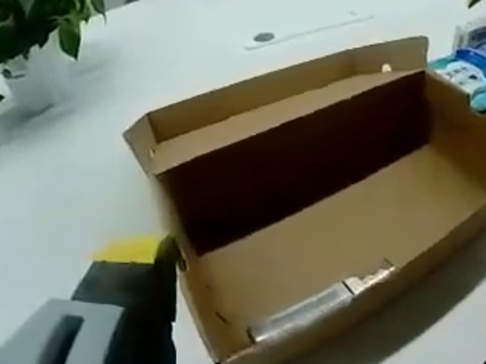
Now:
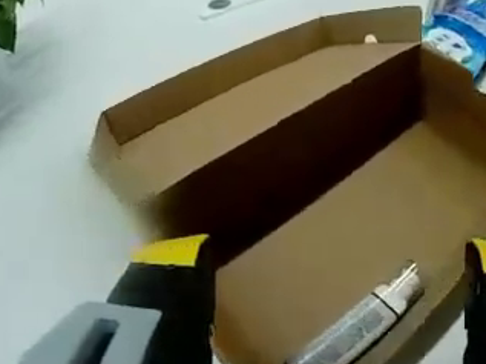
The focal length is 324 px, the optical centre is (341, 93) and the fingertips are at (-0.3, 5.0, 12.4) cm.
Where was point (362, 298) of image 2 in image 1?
[332, 285]
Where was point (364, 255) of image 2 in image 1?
[345, 250]
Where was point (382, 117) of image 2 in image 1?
[387, 135]
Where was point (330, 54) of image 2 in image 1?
[350, 81]
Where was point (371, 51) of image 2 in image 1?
[382, 76]
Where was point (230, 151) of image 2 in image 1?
[232, 144]
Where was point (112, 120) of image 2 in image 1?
[154, 121]
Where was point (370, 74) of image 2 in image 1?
[369, 93]
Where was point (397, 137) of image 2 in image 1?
[404, 156]
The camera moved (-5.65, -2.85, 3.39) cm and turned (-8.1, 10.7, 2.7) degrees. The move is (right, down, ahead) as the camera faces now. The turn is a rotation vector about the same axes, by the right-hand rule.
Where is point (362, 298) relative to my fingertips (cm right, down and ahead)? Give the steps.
In image 1: (332, 285)
Lens distortion: large, but it has little effect on this depth
Corrected for the turn = (332, 285) rotated by (8.1, -10.7, -2.7) degrees = (281, 232)
Parallax in x = 281 - 362 = -81 px
Pixels from centre = 281 - 341 = -60 px
Depth = (focal length * move right - pixels from centre * move ahead) / parallax = (324 * (-5.65) - (-60) * 3.39) / (-81) = (-1830.6 - (-203.4)) / (-81) = -1627.2 / (-81) = 20.1 cm
Right of the camera ≈ 1.5 cm
Down from the camera ≈ 14.9 cm
Offset = (right, down, depth) - fingertips = (1.5, 14.9, 20.1) - (-0.3, 5.0, 12.4) = (1.8, 9.9, 7.7) cm
Would the fingertips close on that exact spot? no
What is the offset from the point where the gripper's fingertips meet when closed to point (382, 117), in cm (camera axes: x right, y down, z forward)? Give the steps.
In image 1: (387, 135)
Lens distortion: small
Corrected for the turn = (387, 135) rotated by (8.1, -10.7, -2.7) degrees = (327, 88)
Parallax in x = 327 - 382 = -55 px
Pixels from centre = 327 - 341 = -14 px
Depth = (focal length * move right - pixels from centre * move ahead) / parallax = (324 * (-5.65) - (-14) * 3.39) / (-55) = (-1830.6 - (-47.46)) / (-55) = -1783.14 / (-55) = 32.4 cm
Right of the camera = (x - centre x) * depth / focal length = (382 - 341) * 32.4 / 324 = 4.1 cm
Down from the camera = (y - centre y) * depth / focal length = (117 - 93) * 32.4 / 324 = 2.4 cm
Offset = (right, down, depth) - fingertips = (4.1, 2.4, 32.4) - (-0.3, 5.0, 12.4) = (4.4, -2.6, 20.0) cm
Would the fingertips close on that exact spot? no
